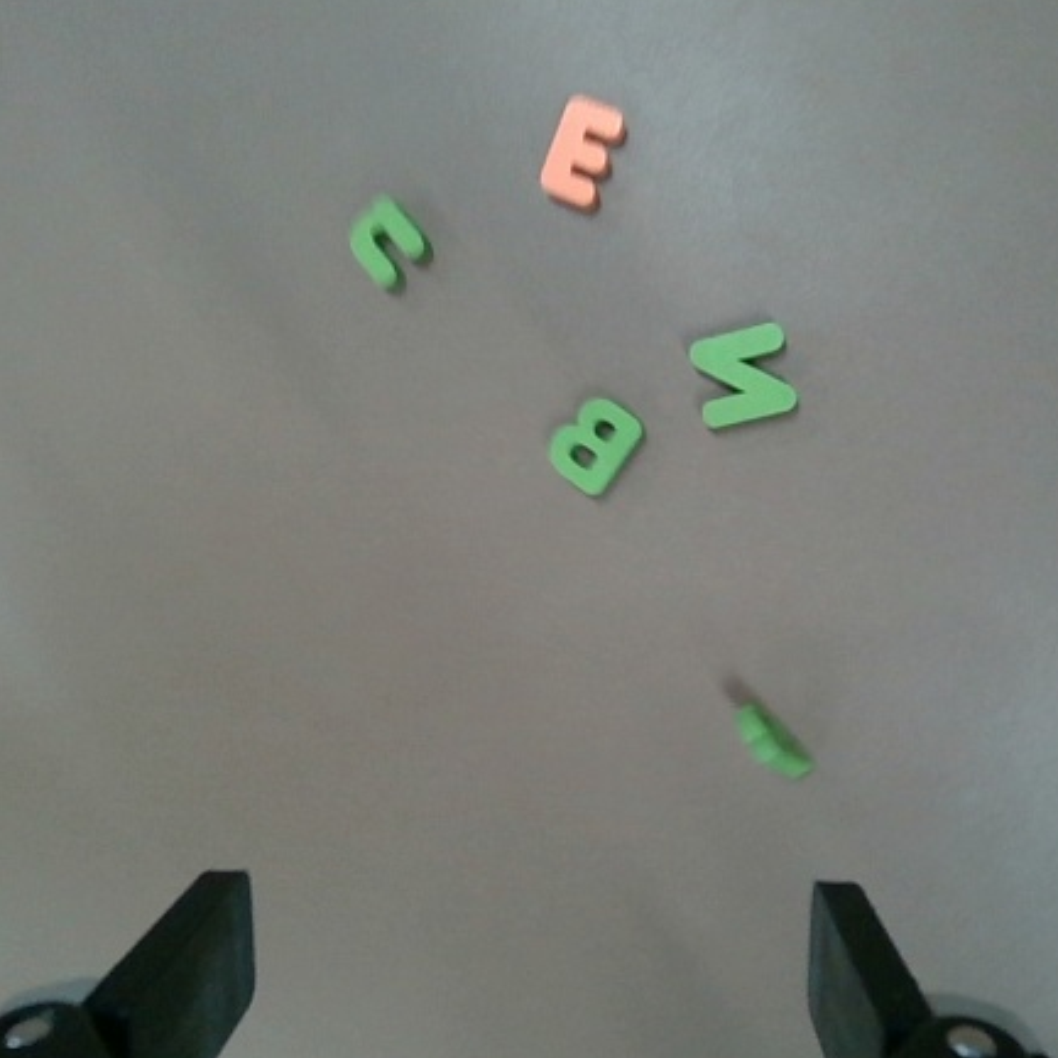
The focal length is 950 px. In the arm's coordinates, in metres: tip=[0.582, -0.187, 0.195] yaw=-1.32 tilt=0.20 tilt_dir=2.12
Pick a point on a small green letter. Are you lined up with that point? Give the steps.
Small green letter: pixel (593, 446)
Going straight down, the gripper lands at: (666, 657)
Error right in the image ≈ -0.025 m
Error up in the image ≈ 0.078 m
Image right, in the arm's axes = (cos(yaw), sin(yaw)) = (cos(-1.32), sin(-1.32)) = (0.248, -0.969)
Image up, in the arm's axes = (-sin(yaw), cos(yaw)) = (0.969, 0.248)
Move = error right × image right + error up × image up = -0.025 × (0.248, -0.969) + 0.078 × (0.969, 0.248) = (0.069, 0.044) m
Target = tip + move = (0.582, -0.187) + (0.069, 0.044) = (0.651, -0.143) m
Length of the move = √(0.069² + 0.044²) = 0.082 m
Lined up (within 0.02 m)? 0.082 ≥ 0.02, so no
